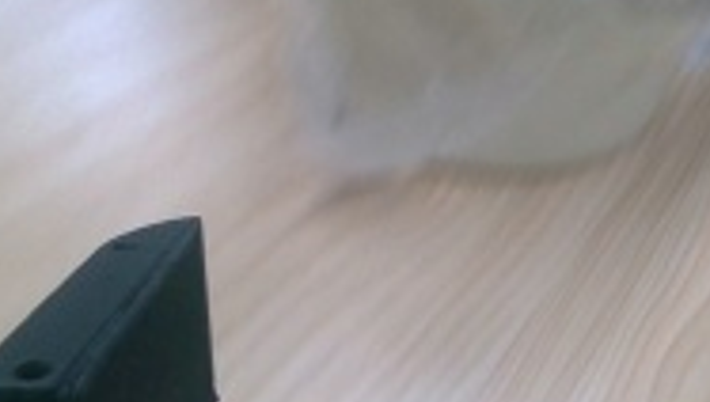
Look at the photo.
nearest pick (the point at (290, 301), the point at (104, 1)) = point at (290, 301)
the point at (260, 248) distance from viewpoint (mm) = 246
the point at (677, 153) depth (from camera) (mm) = 274
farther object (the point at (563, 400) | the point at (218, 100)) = point at (218, 100)
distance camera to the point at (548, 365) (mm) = 217
